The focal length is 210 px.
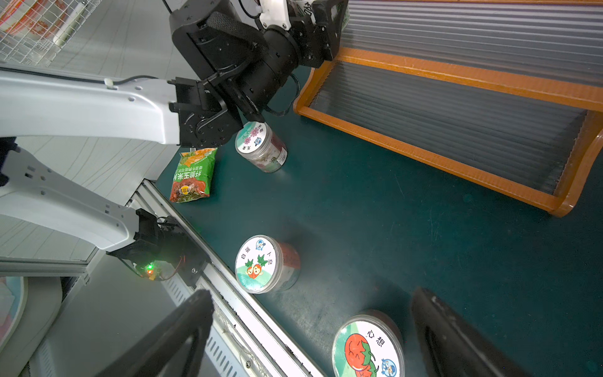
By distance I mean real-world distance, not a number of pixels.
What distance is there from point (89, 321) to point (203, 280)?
37.1cm

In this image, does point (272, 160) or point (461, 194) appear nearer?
point (461, 194)

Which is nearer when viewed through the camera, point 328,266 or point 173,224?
point 328,266

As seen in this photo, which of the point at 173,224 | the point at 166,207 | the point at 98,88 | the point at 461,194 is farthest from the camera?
the point at 166,207

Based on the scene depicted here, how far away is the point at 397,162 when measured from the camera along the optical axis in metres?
0.411

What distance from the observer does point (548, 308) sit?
0.886ft

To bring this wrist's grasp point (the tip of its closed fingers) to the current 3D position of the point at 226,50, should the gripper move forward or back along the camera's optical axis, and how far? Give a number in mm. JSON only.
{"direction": "forward", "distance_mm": 138}

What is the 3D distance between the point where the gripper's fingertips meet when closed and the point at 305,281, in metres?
0.320

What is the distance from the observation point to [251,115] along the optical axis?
0.289m

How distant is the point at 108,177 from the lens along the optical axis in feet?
2.026

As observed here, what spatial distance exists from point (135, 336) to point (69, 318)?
27.9cm

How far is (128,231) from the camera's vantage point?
1.211ft

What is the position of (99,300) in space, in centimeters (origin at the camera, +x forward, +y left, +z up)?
(56.4, 56.1, -29.2)

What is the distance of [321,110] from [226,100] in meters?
0.288

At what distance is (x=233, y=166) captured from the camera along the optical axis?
1.856ft

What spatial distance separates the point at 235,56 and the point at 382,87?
1.165ft

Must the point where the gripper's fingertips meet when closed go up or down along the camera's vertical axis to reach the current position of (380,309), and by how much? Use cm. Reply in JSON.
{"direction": "down", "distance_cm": 13.7}

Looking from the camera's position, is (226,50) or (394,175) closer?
(226,50)

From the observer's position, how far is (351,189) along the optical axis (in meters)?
0.424

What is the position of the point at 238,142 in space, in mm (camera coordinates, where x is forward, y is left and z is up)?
(459, 154, 83)

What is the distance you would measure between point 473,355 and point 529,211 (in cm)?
37.7

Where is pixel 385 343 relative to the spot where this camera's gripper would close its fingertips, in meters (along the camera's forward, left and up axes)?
(0.151, -0.088, -0.124)

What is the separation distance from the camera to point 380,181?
1.343ft

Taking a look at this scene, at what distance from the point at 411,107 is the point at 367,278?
32.7cm

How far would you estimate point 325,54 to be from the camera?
31.4 cm

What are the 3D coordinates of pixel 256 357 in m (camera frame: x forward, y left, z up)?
(0.371, 0.093, -0.285)

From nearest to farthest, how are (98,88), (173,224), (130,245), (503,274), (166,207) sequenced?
1. (98,88)
2. (503,274)
3. (130,245)
4. (173,224)
5. (166,207)
